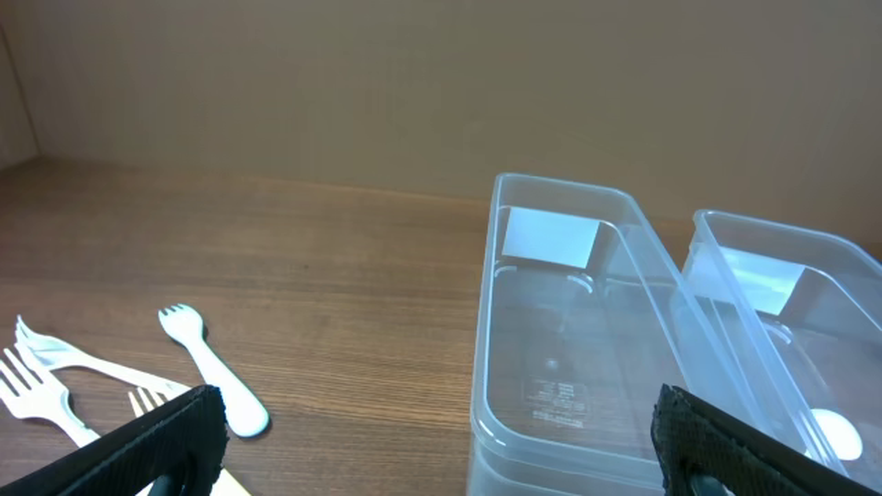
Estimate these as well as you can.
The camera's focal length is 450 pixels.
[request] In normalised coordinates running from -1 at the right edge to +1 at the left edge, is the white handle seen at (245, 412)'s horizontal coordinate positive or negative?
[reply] Positive.
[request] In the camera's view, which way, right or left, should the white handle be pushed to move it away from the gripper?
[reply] Left.
